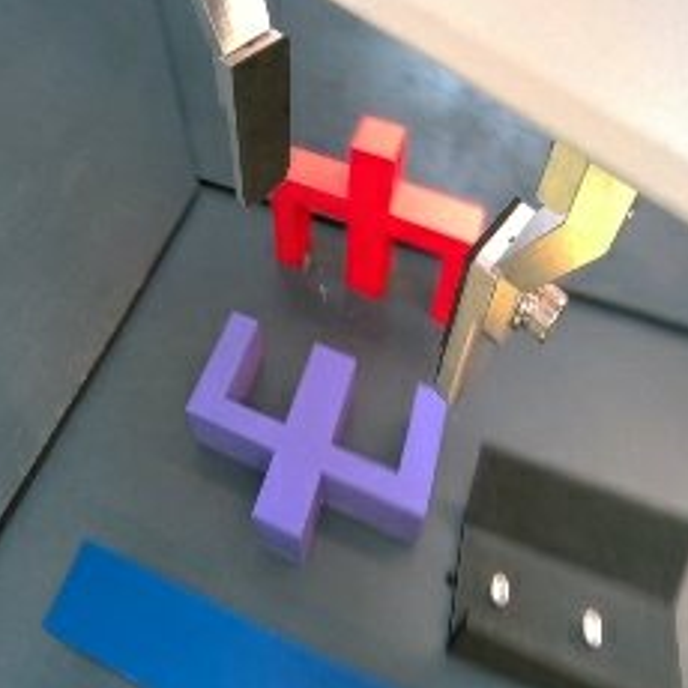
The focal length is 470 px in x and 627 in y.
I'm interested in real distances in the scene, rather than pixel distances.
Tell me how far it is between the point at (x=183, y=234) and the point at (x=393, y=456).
9.4 in
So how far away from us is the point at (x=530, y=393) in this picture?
13.6 in
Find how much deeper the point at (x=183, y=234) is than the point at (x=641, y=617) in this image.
5.7 in
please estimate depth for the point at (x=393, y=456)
12.5 in
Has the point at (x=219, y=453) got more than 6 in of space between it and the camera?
Yes
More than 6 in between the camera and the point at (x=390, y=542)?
Yes
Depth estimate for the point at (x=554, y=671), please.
8.8 in
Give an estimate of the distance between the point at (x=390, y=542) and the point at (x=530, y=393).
5.4 in
